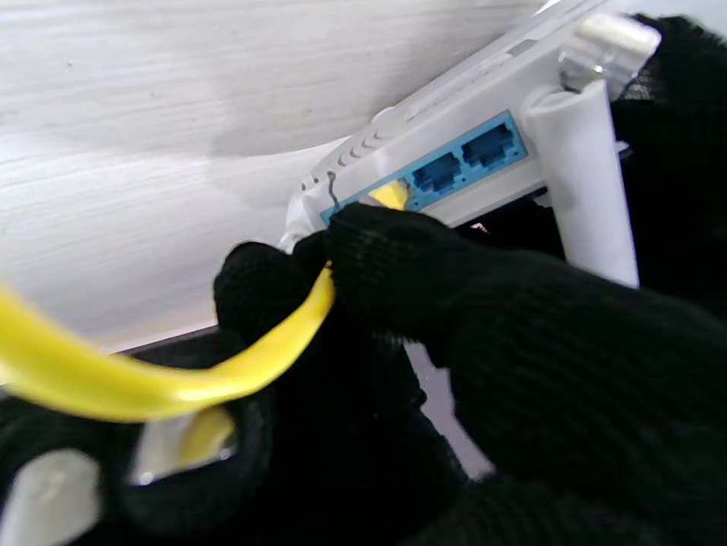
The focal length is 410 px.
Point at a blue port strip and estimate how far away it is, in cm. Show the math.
Position in the image: (442, 173)
Opposite edges: (423, 156), (444, 197)
Size in pixels = sqrt((444 - 423)^2 + (197 - 156)^2) = 46 px
Physical size: about 1.4 cm
Distance = focal length * physical size / size in pixels = 410 * 1.4 / 46 = 12.5 cm
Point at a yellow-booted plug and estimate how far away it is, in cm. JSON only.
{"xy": [388, 194], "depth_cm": 13.3}
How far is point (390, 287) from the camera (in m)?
0.083
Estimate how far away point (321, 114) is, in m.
0.201
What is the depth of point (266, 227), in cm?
29.8
